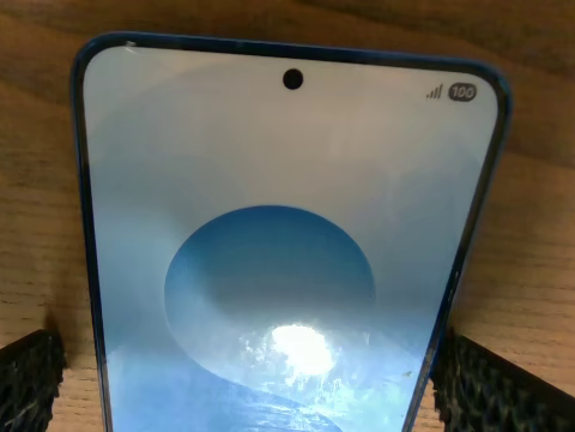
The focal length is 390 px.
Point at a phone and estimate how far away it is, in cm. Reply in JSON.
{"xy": [286, 162], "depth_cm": 7.2}
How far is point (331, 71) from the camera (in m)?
0.066
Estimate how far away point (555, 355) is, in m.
0.097
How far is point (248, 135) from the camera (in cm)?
7.0
